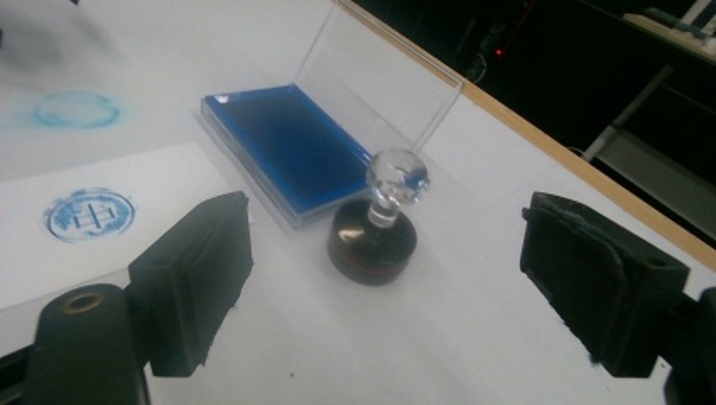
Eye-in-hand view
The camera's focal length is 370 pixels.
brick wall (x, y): Not in the image
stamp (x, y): [374, 228]
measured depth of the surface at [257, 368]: 17.0 cm
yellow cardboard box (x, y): Not found
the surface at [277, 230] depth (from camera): 23.1 cm
